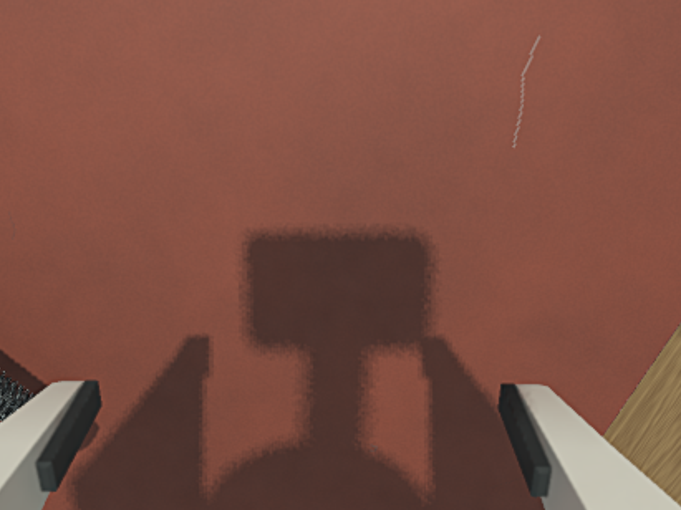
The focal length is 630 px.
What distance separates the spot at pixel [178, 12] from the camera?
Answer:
0.142 meters
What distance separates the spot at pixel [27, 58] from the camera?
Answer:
0.144 meters
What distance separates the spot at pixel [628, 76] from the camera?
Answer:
0.152 meters
